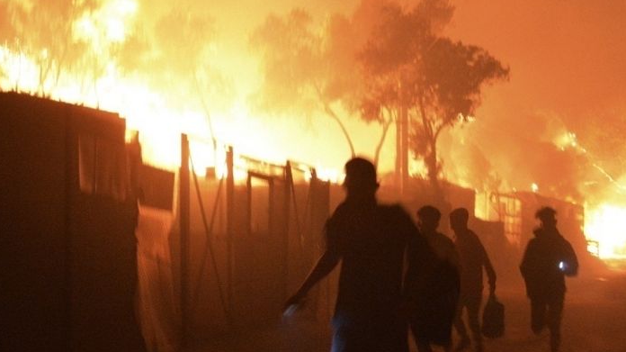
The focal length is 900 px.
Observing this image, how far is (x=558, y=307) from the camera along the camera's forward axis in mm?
11311

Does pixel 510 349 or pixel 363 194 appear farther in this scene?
pixel 510 349

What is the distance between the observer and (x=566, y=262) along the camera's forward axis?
439 inches

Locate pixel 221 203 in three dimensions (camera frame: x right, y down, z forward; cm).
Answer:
(-131, 40, 1282)

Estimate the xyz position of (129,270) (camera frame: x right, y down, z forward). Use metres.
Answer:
(-2.02, 1.04, 9.81)

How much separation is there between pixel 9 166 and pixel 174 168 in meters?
4.40

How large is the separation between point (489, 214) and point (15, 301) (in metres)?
33.2

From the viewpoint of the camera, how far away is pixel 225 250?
12761 millimetres

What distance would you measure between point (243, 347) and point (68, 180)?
13.6ft

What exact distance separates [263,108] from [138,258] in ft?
135

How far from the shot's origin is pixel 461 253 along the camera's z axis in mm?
11664

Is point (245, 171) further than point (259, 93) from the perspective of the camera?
No

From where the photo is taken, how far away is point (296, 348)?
12.6 metres

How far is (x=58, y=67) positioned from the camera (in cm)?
4590

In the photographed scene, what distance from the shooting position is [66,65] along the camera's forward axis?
46.1 metres

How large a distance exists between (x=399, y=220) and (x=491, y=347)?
9440mm

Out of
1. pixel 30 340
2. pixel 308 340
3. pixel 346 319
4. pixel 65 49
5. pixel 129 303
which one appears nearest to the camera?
pixel 346 319

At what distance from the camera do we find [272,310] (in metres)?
14.5

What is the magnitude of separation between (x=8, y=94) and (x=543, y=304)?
22.7 ft

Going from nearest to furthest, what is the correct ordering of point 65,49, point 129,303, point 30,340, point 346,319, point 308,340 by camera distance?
point 346,319 < point 30,340 < point 129,303 < point 308,340 < point 65,49

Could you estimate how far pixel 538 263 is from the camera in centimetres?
1121

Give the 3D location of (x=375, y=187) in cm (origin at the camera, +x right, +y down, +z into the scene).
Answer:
(37, 7, 553)

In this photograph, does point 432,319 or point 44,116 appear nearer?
point 432,319
